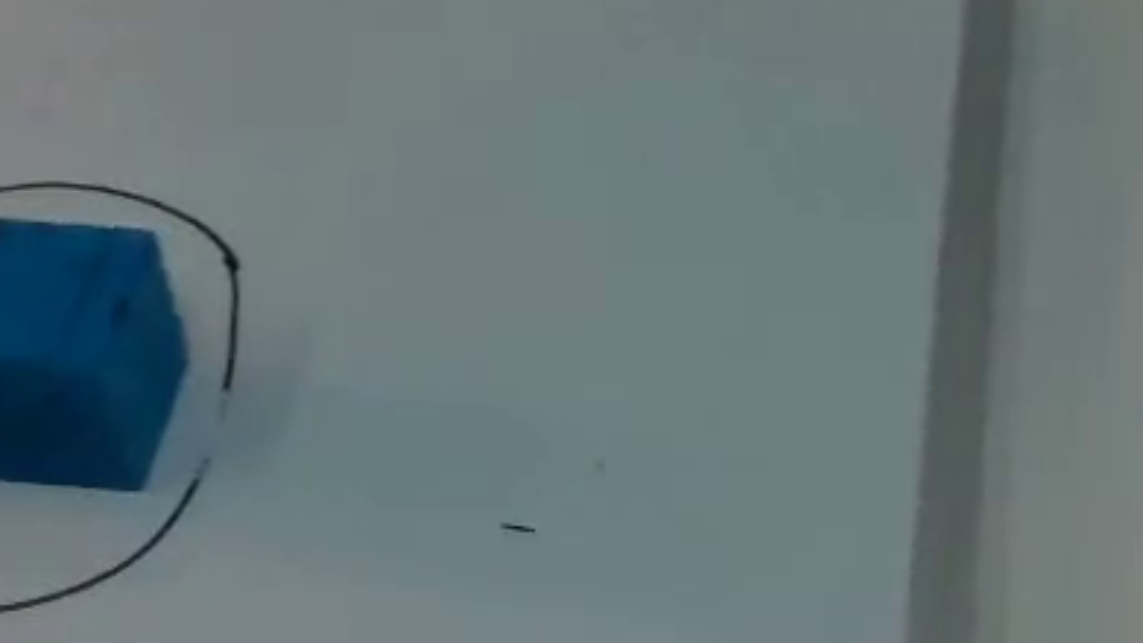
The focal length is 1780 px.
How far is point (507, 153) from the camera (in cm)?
56.4
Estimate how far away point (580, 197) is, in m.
0.55
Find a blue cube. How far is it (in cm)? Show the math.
Pixel: (48, 349)
Edge pixels: (37, 481), (57, 224)
Size in the image = √((57 − 37)² + (481 − 224)²) = 258 px
Physical size ≈ 6.7 cm
Depth = focal length × physical size ÷ size in the image = 1780 × 6.7 ÷ 258 = 46.2 cm
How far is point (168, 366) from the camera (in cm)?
48.2
